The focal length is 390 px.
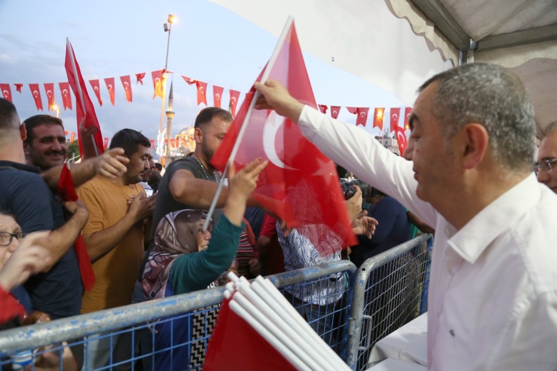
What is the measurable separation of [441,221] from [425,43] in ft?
7.66

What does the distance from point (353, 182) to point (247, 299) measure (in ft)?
6.33

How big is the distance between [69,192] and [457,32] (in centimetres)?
351

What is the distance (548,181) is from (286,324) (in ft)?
6.96

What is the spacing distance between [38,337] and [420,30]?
3085 mm

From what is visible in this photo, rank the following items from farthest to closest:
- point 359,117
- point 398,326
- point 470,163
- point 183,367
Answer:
point 359,117
point 398,326
point 183,367
point 470,163

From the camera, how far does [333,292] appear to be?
2.22 metres

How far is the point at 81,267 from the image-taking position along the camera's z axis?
2.27m

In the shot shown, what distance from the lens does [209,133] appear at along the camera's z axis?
238 centimetres

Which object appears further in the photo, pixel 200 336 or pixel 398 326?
pixel 398 326

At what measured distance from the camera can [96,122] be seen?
2109 mm

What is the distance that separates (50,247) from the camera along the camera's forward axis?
193 centimetres

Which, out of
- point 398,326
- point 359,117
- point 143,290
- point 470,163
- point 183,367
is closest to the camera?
point 470,163

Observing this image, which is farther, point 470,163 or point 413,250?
point 413,250

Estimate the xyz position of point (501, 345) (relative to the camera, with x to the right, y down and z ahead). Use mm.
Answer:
(551, 395, 953)

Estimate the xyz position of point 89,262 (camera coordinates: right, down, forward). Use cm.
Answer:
(-113, 46, 231)

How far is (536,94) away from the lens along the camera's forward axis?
4.51 meters

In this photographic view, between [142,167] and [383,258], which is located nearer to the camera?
[383,258]

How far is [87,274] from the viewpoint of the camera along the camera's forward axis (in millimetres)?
2279

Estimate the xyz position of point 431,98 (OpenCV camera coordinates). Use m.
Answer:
(0.46, -0.26, 1.16)

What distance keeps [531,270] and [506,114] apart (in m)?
0.41

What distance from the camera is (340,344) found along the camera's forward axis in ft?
6.77

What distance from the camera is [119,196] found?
283 cm
